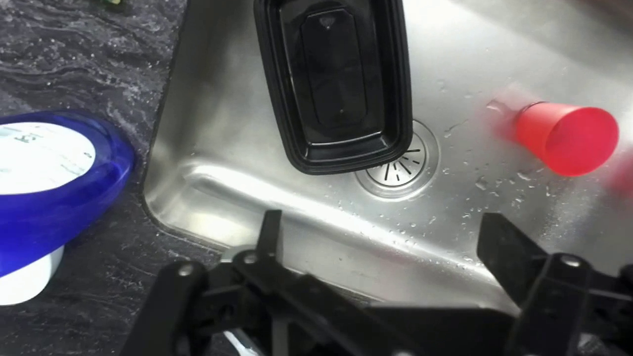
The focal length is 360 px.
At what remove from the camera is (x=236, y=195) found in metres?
0.465

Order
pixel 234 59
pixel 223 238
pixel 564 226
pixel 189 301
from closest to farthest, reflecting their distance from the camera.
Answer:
pixel 189 301 → pixel 223 238 → pixel 234 59 → pixel 564 226

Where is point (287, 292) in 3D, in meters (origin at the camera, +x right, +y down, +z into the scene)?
(-0.007, 0.029, 0.091)

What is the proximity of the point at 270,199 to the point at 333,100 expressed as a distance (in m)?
0.152

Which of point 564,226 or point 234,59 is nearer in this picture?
point 234,59

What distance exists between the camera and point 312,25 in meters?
0.415

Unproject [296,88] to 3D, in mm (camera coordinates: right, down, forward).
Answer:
(-24, -111, 441)

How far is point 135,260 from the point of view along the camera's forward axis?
0.372m

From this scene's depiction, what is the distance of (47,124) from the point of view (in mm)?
272

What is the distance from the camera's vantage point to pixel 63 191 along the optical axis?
0.228 m

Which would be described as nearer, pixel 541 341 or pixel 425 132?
pixel 541 341

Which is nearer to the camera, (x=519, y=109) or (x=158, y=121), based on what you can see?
(x=158, y=121)

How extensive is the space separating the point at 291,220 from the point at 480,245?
339 mm

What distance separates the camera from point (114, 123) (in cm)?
31.8

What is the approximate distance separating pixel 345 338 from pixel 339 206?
42.9 cm

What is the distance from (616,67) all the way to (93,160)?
557 mm

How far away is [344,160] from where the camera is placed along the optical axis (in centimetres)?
43.8

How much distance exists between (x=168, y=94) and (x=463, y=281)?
459 mm

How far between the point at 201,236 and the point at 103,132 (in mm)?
138

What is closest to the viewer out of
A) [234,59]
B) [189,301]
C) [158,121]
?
[189,301]

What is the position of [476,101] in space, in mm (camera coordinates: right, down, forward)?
(200, -98, 453)

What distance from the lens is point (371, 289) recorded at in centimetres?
42.3

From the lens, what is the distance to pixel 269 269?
11.0 centimetres
